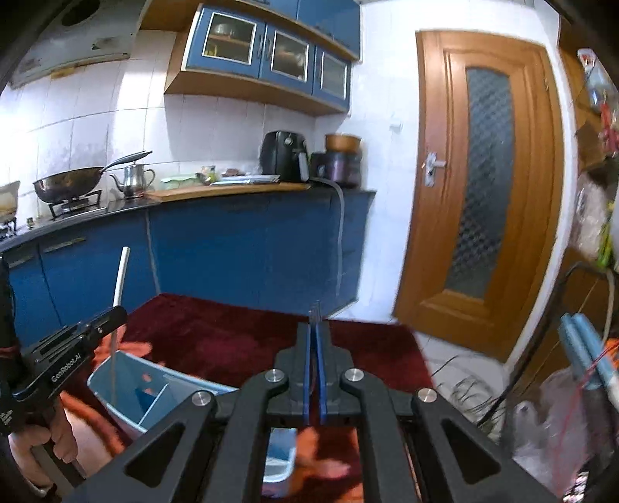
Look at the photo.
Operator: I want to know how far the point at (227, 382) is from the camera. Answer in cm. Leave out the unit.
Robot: 28.4
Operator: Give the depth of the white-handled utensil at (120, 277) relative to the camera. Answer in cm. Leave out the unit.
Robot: 18.6
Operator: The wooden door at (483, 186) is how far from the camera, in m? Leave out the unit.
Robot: 0.905
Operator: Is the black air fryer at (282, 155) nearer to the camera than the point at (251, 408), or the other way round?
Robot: point at (251, 408)
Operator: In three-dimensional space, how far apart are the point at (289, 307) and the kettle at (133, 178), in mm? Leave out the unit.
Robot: 982
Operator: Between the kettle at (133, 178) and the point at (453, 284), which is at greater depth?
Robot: point at (453, 284)
